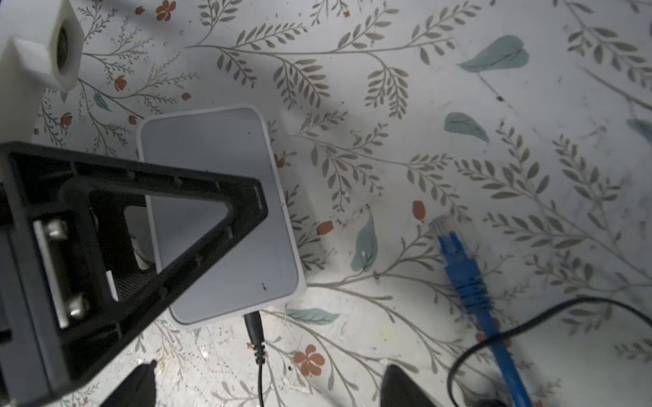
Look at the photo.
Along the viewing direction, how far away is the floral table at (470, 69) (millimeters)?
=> 190
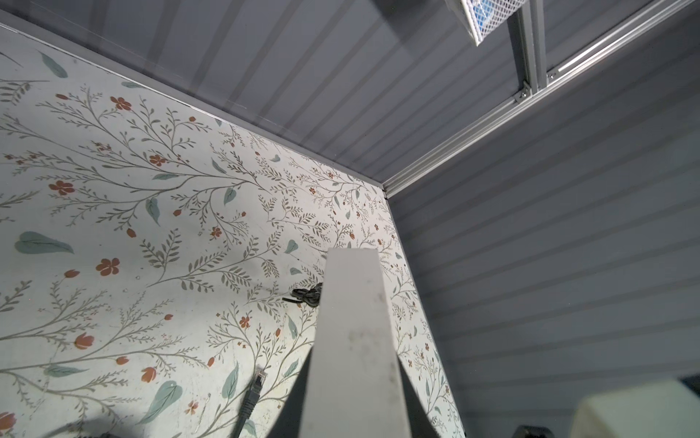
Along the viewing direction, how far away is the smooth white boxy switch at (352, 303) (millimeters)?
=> 78
